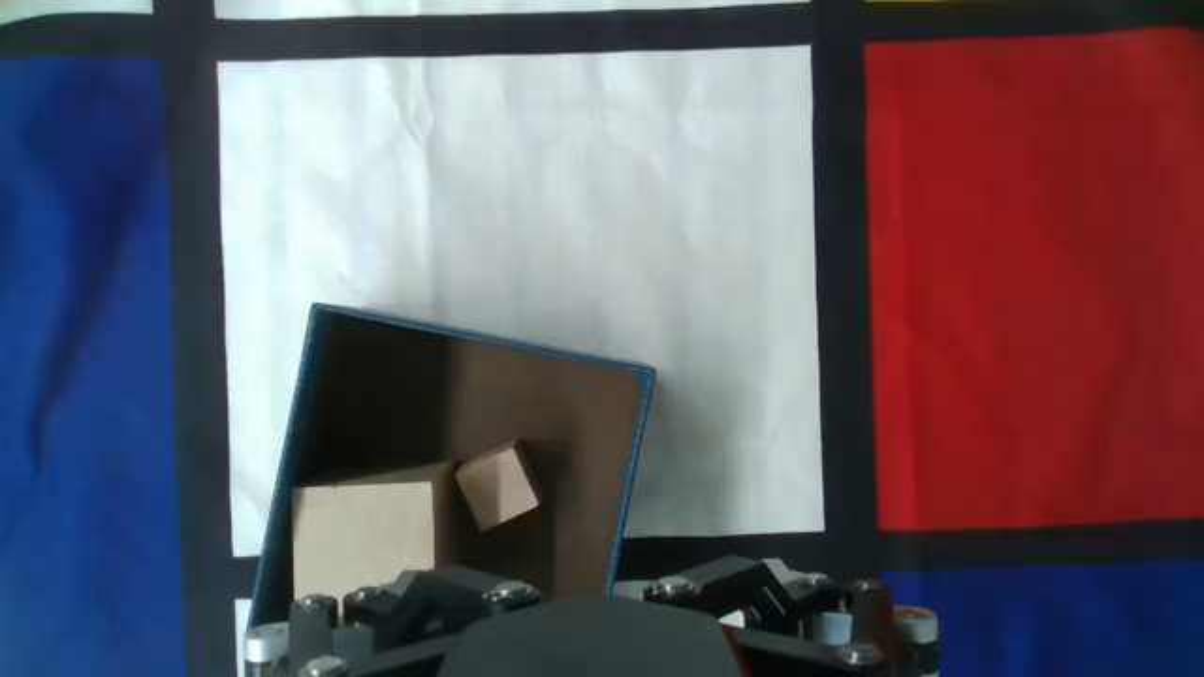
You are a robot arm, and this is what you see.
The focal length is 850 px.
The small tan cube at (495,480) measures 3 centimetres across.
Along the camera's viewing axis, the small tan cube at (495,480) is 40 centimetres out.
